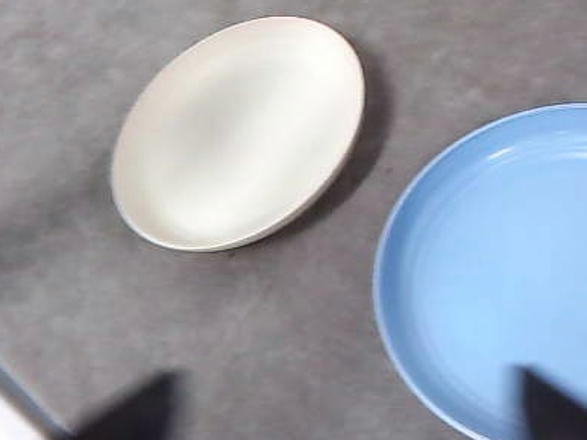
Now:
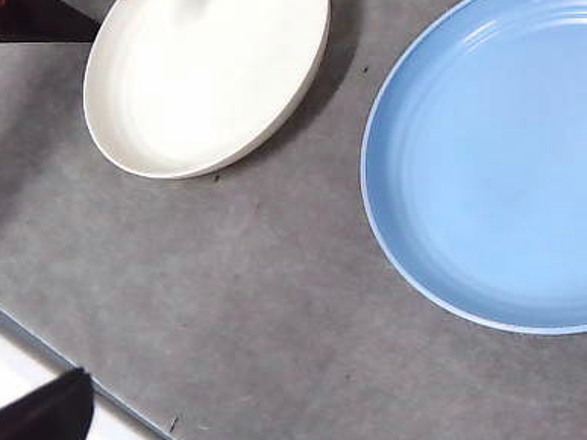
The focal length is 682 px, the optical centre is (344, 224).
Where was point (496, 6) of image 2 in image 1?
[520, 132]
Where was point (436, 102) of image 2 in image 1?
[453, 213]
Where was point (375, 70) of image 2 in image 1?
[398, 173]
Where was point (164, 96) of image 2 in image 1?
[190, 168]
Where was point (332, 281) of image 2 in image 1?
[332, 374]
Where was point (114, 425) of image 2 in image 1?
out of view
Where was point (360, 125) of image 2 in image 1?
[377, 223]
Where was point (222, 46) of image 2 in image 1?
[253, 129]
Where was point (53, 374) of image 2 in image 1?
[36, 430]
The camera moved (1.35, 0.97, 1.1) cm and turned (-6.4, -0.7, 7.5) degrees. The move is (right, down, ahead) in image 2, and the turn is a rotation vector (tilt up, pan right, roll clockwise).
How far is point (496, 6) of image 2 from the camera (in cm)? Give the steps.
Same point in image 1: (520, 132)
Lens distortion: small
With the camera's turn undone = (520, 132) rotated by (6.4, 0.7, -7.5) degrees = (514, 29)
Disparity in y = 29 - 6 = 23 px
Pixels from centre = 29 - 224 = -195 px
Depth = (focal length · move down - pixels from centre · move ahead) / disparity = (682 · 0.97 - (-195) · 1.1) / 23 = (661.54 - (-214.5)) / 23 = 876.04 / 23 = 38.1 cm
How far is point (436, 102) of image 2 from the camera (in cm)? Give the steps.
Same point in image 1: (453, 213)
Lens distortion: small
With the camera's turn undone = (453, 213) rotated by (6.4, 0.7, -7.5) degrees = (455, 122)
Disparity in y = 122 - 102 = 20 px
Pixels from centre = 122 - 224 = -102 px
Depth = (focal length · move down - pixels from centre · move ahead) / disparity = (682 · 0.97 - (-102) · 1.1) / 20 = (661.54 - (-112.2)) / 20 = 773.74 / 20 = 38.7 cm
